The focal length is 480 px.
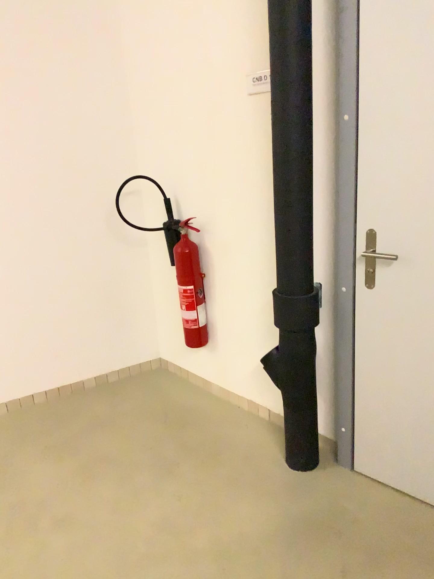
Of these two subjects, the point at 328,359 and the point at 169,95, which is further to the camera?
the point at 169,95

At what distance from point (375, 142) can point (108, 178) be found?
5.46 ft

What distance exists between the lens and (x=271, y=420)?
2514mm

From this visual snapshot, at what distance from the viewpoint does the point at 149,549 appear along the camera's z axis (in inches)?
71.1

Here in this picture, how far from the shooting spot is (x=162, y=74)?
2.49m

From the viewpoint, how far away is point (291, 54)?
1659 millimetres

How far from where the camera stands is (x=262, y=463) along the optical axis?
7.25 ft

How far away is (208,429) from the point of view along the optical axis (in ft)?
8.23

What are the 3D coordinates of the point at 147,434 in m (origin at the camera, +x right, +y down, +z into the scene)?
(-0.36, 0.79, 2.52)

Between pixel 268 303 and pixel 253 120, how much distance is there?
33.4 inches

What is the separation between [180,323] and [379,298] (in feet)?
3.87

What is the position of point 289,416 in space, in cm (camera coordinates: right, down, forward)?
(32, 57, 207)

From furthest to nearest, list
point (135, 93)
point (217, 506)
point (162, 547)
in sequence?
point (135, 93)
point (217, 506)
point (162, 547)

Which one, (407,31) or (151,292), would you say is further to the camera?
(151,292)

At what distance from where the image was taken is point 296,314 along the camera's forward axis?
6.32ft

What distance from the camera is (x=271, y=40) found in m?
1.70

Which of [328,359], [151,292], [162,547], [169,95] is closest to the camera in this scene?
[162,547]

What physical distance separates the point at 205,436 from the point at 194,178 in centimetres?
133

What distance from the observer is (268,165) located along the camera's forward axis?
210 centimetres

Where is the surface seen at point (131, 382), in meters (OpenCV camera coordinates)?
(-0.55, 0.64, 3.08)

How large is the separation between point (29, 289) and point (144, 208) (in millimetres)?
818

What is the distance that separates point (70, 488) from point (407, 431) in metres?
1.47

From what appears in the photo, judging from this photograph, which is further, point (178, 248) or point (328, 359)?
point (178, 248)
